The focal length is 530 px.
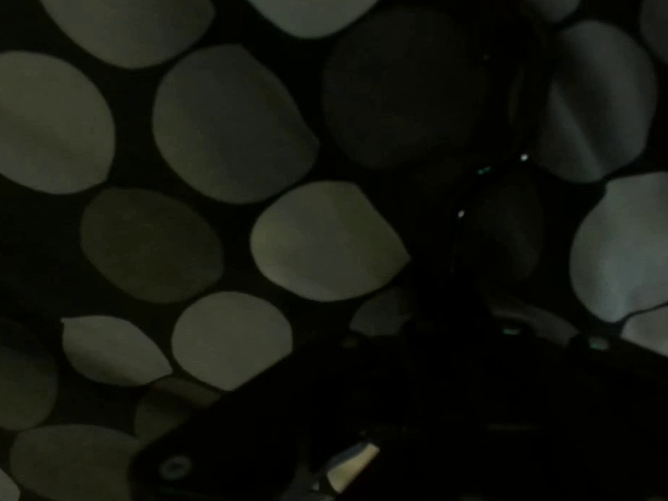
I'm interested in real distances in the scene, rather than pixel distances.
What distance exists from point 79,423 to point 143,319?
0.171 feet

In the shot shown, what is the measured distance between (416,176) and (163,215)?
0.076 meters

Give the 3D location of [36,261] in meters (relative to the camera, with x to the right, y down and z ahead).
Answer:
(-0.096, 0.004, 0.170)

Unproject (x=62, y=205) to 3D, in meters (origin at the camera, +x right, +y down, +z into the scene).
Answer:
(-0.082, -0.014, 0.160)

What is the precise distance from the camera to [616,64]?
13.4 cm

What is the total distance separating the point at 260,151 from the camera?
14.8 centimetres

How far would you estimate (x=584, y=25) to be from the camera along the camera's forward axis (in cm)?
13.0

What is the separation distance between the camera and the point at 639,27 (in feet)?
0.428

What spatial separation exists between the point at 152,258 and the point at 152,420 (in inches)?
2.63

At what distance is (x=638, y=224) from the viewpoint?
0.153 meters

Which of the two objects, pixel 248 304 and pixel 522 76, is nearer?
pixel 522 76

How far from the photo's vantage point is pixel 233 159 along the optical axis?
5.89 inches

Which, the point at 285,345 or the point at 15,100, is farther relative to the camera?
the point at 285,345

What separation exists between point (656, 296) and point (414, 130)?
0.094 meters

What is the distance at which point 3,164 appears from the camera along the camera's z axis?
0.155 metres

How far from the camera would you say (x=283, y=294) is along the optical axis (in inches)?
6.66
